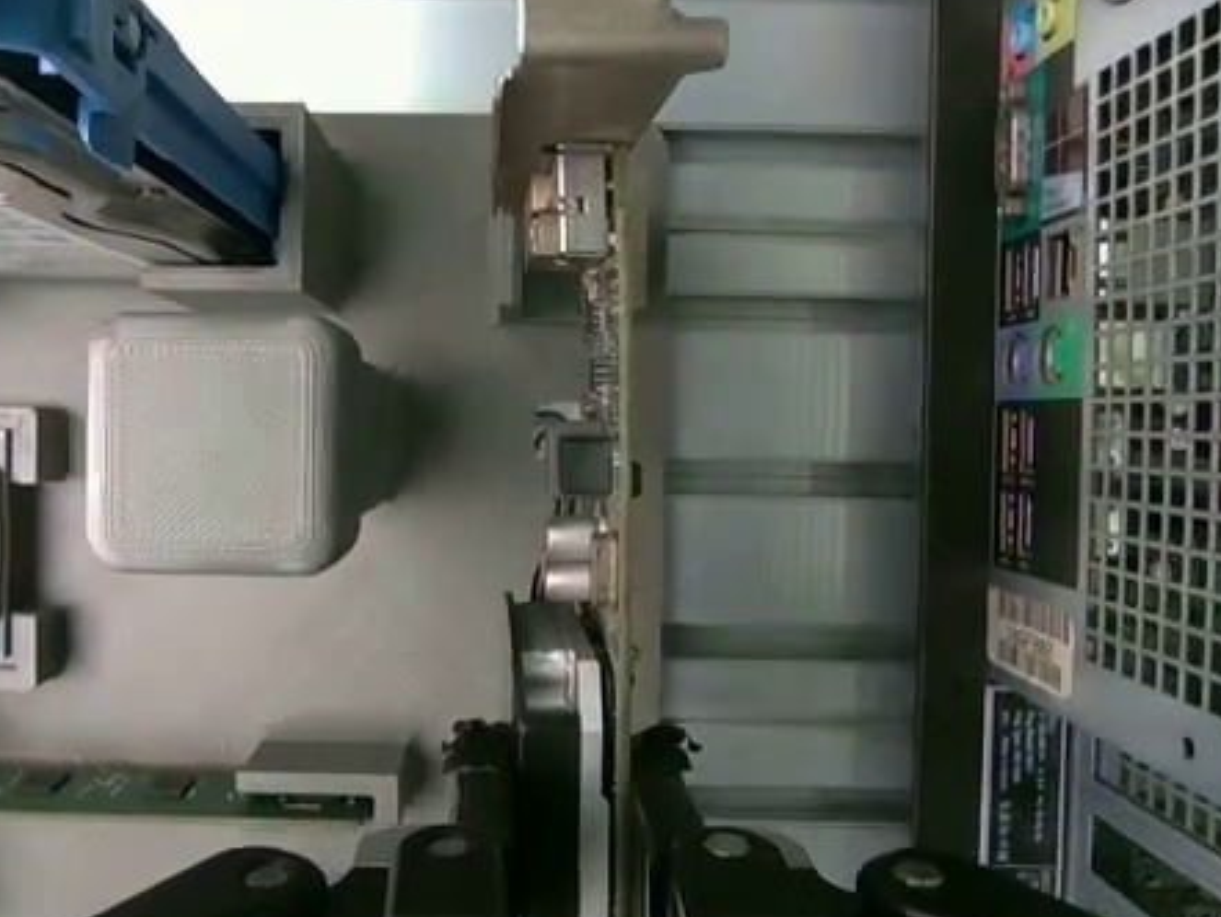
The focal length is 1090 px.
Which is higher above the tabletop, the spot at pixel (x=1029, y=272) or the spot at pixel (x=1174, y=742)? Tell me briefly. The spot at pixel (x=1174, y=742) is higher.
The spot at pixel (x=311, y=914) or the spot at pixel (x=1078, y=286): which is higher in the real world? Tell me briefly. The spot at pixel (x=311, y=914) is higher.
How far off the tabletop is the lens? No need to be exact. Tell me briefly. It's 0.26 meters up.
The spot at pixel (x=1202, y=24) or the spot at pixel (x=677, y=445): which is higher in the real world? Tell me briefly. The spot at pixel (x=1202, y=24) is higher.
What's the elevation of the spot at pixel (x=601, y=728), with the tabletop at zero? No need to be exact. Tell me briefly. Its height is 0.12 meters.
